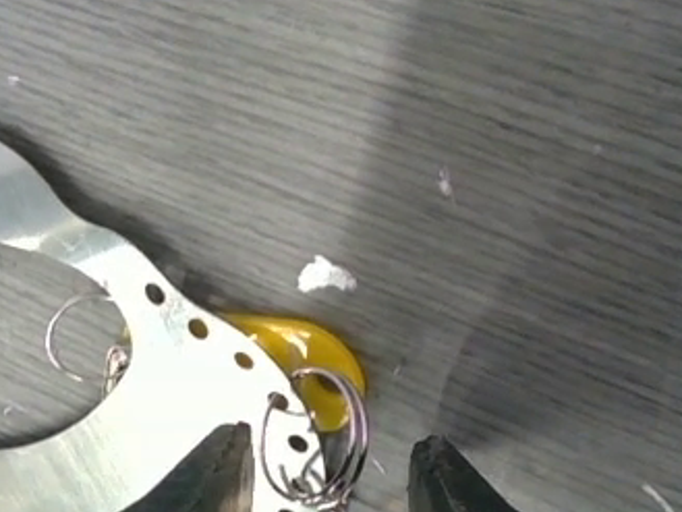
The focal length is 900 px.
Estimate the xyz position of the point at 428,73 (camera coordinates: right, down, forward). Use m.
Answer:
(0.012, -0.025, 0.126)

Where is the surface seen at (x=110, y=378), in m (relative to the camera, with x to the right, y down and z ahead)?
(-0.046, 0.025, 0.179)

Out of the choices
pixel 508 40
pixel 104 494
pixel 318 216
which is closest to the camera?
pixel 508 40

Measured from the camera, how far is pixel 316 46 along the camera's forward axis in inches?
5.15

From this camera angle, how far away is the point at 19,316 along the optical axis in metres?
0.182

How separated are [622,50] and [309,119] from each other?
0.046m

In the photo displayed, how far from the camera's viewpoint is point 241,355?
0.509 feet

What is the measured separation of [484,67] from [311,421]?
0.220 feet

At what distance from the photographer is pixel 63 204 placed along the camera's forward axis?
0.161 meters

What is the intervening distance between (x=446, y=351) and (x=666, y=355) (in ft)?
0.110

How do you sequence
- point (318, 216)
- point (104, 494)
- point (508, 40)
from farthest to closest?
1. point (104, 494)
2. point (318, 216)
3. point (508, 40)

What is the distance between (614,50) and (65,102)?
0.090 metres

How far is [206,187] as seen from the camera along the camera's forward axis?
0.489 feet

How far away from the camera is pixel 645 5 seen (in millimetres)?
111

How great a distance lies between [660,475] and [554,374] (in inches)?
0.91

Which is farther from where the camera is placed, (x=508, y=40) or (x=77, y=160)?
(x=77, y=160)

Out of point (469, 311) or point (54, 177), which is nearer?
point (469, 311)

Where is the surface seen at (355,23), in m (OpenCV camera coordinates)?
(0.002, -0.032, 0.127)

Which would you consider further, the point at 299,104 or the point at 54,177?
the point at 54,177

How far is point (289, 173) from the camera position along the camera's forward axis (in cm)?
14.1

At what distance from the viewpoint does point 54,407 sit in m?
0.191

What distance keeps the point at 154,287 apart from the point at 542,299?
6.8 cm

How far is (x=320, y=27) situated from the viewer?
129 millimetres
